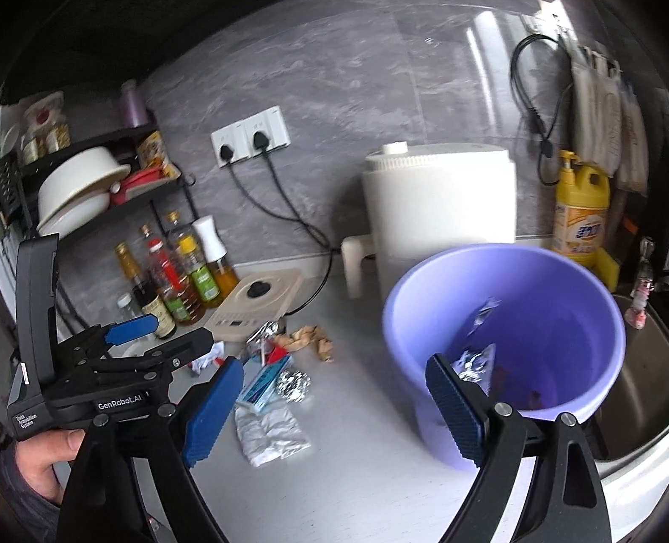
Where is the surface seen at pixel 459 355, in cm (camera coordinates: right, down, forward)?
(14.8, 9.8, 27.1)

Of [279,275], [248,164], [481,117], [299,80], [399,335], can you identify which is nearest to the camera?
[399,335]

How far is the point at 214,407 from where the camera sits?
0.245 feet

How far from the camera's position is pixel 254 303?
513 mm

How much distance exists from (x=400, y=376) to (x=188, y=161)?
64.6 cm

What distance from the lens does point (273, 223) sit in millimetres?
576

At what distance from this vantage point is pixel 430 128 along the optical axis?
40.5 centimetres

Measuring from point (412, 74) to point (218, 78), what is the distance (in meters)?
0.403

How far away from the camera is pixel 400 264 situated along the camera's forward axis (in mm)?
312

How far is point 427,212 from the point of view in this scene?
0.872 feet

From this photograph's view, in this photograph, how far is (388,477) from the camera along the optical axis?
200 mm

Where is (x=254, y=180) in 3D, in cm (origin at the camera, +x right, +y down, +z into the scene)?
(-17.3, -20.2, 52.8)

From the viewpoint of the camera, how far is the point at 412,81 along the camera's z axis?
36.4 centimetres

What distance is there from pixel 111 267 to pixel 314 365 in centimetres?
55.5

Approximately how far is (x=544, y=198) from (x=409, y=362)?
52.1cm

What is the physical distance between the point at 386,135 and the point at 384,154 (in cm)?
15.3

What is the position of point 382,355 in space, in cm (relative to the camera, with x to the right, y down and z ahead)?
(7.0, 12.0, 35.6)

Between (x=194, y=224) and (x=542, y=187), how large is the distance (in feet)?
2.507

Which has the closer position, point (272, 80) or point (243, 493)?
point (243, 493)

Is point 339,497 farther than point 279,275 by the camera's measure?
No

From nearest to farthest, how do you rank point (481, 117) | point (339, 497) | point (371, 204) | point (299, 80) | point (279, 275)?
point (339, 497) → point (371, 204) → point (481, 117) → point (299, 80) → point (279, 275)

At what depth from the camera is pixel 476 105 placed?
1.169 feet

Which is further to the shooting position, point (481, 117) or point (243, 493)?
point (481, 117)
